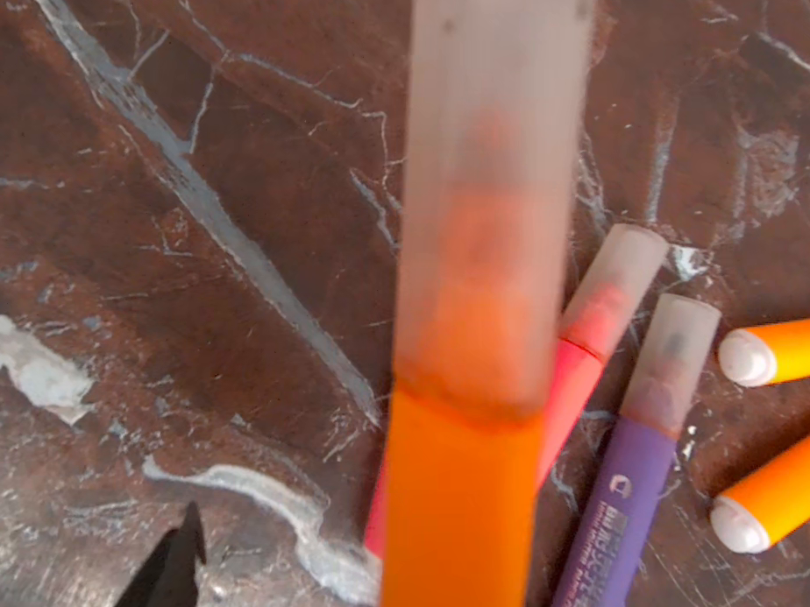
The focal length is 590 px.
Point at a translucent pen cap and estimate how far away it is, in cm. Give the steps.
Position in the image: (615, 283)
Opposite edges: (580, 346), (645, 229)
Span in the image = sqrt((645 - 580)^2 + (346 - 229)^2) = 134 px
Physical span: about 3.6 cm
Distance from the camera = focal length * physical span / span in the image = 590 * 3.6 / 134 = 15.9 cm
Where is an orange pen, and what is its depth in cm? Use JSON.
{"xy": [773, 502], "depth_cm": 16.7}
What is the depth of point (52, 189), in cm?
13.7
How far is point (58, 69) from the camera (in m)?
0.14
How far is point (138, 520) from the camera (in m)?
0.14
